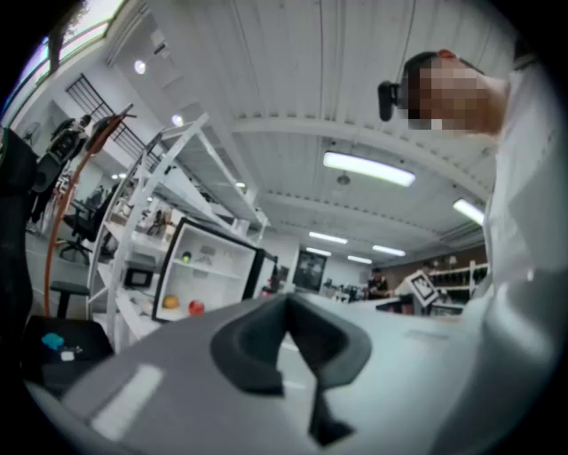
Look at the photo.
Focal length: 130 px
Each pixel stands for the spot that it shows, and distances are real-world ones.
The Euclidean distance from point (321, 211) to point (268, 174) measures one hundred forty-nine centimetres.
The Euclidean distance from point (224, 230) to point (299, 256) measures four hundred eighty-two centimetres.
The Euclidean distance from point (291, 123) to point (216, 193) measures one hundred thirty-one centimetres.
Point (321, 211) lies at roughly three hundred twelve centimetres from the camera.
